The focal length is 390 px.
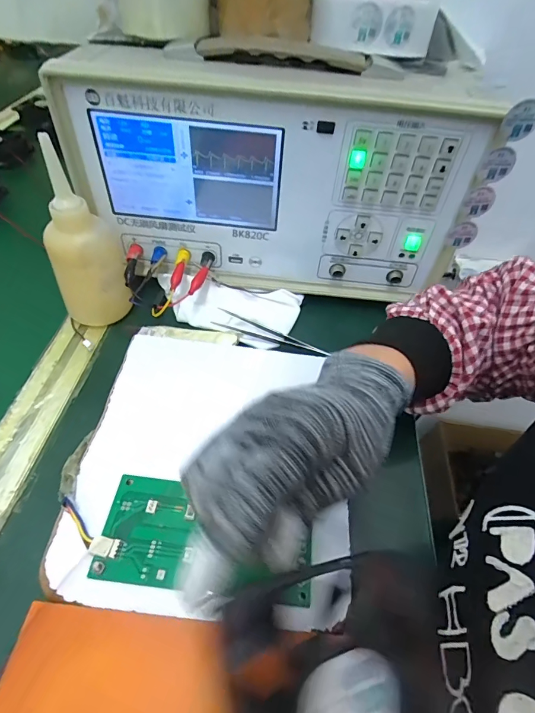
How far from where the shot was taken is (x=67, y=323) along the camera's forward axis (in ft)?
1.27

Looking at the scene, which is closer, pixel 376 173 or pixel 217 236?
pixel 376 173

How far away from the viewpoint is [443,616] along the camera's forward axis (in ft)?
0.72

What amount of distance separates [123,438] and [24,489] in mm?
75

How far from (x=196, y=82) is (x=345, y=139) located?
0.12 m

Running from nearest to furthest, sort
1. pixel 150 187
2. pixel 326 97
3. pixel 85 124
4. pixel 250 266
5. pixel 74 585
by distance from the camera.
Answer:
pixel 74 585 → pixel 326 97 → pixel 85 124 → pixel 150 187 → pixel 250 266

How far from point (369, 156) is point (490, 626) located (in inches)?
12.55

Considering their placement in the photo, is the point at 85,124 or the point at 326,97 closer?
the point at 326,97

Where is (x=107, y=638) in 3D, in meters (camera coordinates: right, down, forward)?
(-0.089, 0.158, 0.218)

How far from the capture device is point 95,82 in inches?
11.60

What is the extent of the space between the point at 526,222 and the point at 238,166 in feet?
1.32

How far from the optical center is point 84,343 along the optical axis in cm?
36.7

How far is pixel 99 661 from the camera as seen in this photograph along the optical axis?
8.32 inches

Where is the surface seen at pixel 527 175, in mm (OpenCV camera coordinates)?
(288, -201, 433)

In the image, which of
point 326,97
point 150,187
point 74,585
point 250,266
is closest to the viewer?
point 74,585

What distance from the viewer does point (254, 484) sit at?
15.6cm

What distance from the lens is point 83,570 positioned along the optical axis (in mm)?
237

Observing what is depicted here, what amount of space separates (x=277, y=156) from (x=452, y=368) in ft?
0.72

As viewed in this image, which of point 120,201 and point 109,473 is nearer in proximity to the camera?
point 109,473

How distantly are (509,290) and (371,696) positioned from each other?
27.8 cm

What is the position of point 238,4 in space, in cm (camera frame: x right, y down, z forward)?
(-2.4, -29.6, 32.8)

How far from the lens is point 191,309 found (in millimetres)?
393

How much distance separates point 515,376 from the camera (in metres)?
0.31
